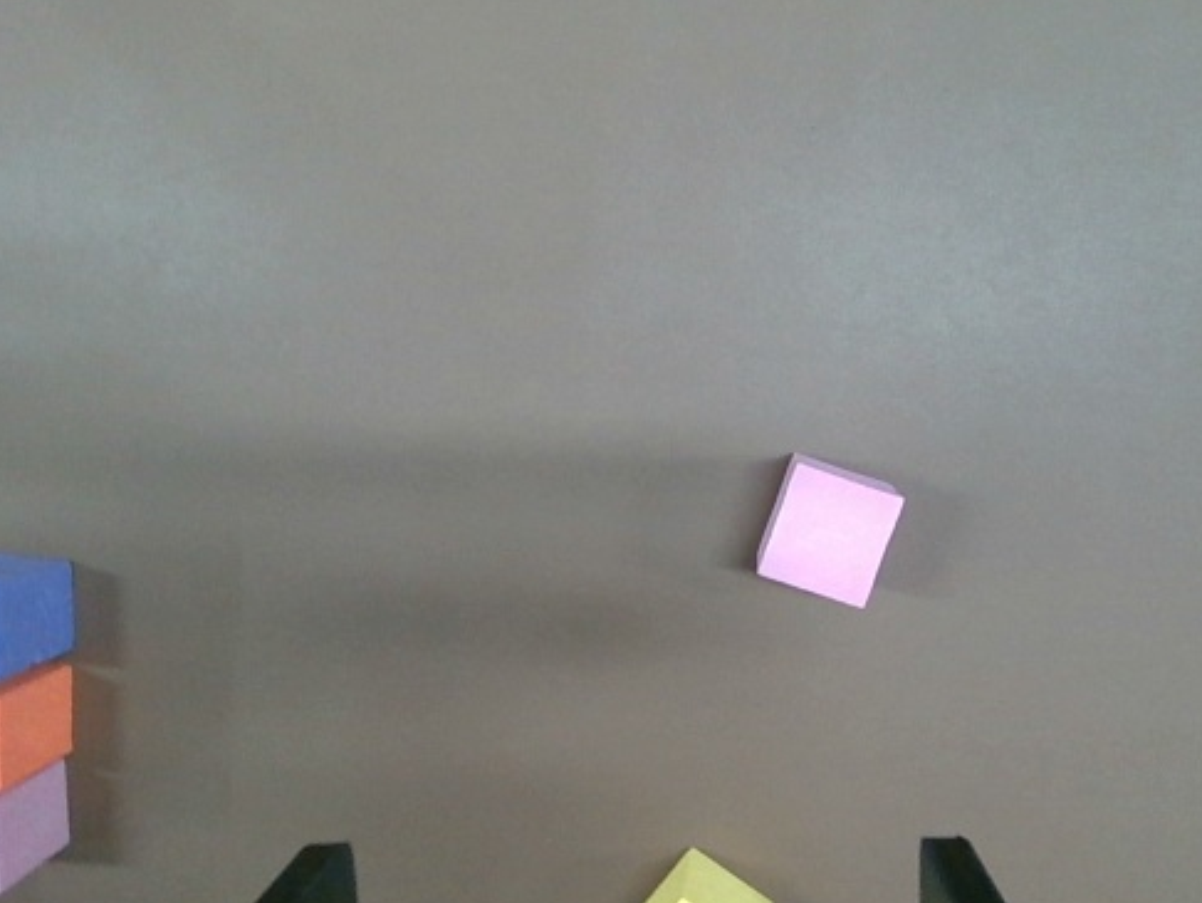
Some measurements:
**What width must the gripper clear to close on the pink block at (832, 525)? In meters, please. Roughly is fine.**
0.06m

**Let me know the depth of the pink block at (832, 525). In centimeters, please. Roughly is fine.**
The depth is 49cm.

